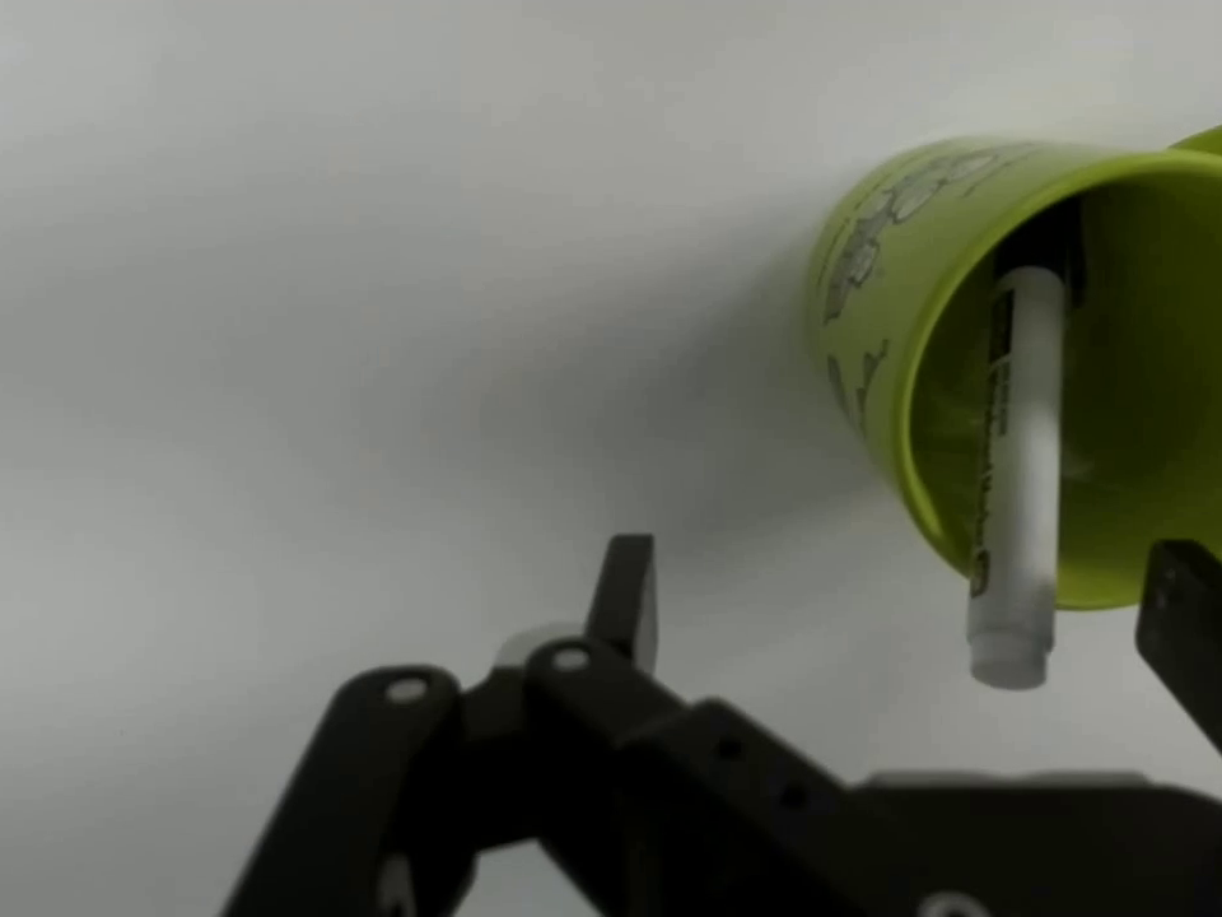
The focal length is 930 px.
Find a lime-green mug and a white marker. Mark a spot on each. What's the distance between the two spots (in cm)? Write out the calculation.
Lime-green mug: at (1209, 335), depth ≈ 19.5 cm
White marker: at (1016, 524), depth ≈ 16.7 cm
Difference across the image ≈ 6.2 cm
Depth difference = 19.5 - 16.7 = 2.8 cm
Straight-line distance = √(difference across the image² + depth difference²) = √(6.2² + 2.8²) = 6.8 cm
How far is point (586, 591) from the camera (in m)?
0.274
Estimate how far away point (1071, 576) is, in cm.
18.5
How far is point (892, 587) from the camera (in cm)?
28.5
